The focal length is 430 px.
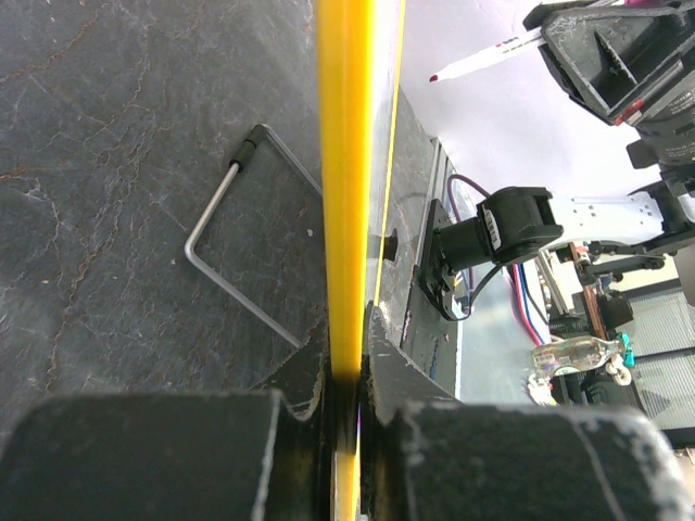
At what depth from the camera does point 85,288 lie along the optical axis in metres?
0.185

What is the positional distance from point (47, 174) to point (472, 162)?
75.1 cm

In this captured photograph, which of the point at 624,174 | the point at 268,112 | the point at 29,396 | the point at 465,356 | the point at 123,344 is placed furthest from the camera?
the point at 624,174

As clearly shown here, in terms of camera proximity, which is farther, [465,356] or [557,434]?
[465,356]

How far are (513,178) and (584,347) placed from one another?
14.15 inches

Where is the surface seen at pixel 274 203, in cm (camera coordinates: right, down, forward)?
(-6.0, -4.3, 31.8)

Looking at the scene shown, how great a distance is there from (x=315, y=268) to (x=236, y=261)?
0.082 meters

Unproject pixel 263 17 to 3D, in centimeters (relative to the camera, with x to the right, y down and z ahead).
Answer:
(-8.5, -22.6, 39.2)

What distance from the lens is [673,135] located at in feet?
1.079

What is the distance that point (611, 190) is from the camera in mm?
801

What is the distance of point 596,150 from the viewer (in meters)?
0.761

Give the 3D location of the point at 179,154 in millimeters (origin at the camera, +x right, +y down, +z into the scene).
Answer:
(-105, -64, 254)

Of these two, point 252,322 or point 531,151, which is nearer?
point 252,322

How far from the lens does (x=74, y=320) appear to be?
17.7cm

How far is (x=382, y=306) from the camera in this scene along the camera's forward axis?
1.354 ft

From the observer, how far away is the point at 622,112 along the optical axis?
0.280 metres

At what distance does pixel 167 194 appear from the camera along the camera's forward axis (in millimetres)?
238

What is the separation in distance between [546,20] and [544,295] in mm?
1327

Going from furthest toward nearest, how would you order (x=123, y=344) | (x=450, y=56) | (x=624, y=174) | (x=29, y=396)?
(x=624, y=174) > (x=450, y=56) > (x=123, y=344) > (x=29, y=396)

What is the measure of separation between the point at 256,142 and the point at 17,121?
15.6 cm

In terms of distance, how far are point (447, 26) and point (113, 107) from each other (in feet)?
1.992

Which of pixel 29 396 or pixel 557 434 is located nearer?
pixel 557 434

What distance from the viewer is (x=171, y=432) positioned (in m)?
0.032
